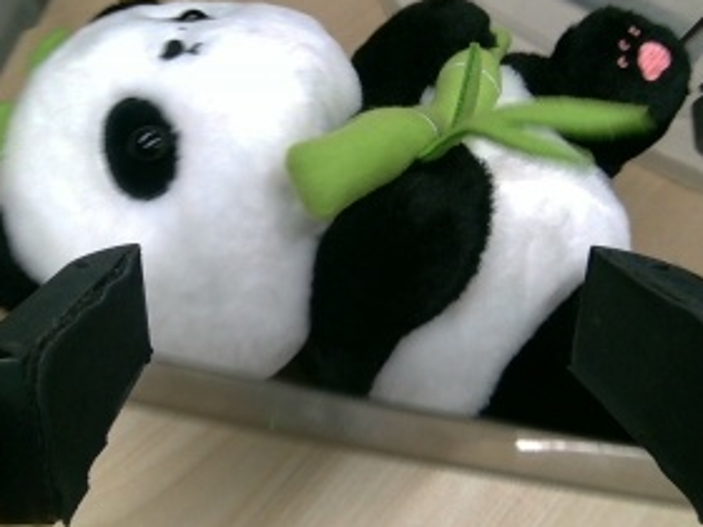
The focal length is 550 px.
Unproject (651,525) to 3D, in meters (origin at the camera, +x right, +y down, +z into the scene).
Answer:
(0.125, 0.110, 0.239)

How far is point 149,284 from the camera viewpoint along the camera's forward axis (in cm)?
14.3

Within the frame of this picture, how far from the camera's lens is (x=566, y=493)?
0.238 metres

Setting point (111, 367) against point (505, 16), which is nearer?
point (111, 367)

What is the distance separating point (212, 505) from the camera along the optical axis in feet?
0.719

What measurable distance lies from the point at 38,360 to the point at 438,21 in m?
0.161

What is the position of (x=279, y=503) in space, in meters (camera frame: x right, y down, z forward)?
(-0.030, 0.098, 0.223)

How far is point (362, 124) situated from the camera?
0.134 metres

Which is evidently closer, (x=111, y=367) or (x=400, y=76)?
(x=111, y=367)

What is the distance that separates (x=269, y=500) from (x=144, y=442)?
5.7 centimetres

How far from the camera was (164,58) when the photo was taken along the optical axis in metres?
0.145

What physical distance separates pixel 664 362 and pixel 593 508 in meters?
0.191

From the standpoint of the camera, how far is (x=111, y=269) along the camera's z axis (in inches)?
3.26

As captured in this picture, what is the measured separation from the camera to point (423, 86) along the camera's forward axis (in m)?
0.178

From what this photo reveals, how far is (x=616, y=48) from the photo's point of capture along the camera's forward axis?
17.0cm

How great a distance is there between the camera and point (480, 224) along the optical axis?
0.144m

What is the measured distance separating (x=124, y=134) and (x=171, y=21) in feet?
0.137

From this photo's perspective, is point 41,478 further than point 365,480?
No

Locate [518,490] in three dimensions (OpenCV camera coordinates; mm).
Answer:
(70, 95, 236)

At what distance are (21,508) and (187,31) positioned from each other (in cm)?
13.0

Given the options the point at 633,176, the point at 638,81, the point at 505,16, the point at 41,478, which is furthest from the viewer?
the point at 505,16

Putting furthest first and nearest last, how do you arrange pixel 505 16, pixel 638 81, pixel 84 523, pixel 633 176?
pixel 505 16, pixel 633 176, pixel 84 523, pixel 638 81
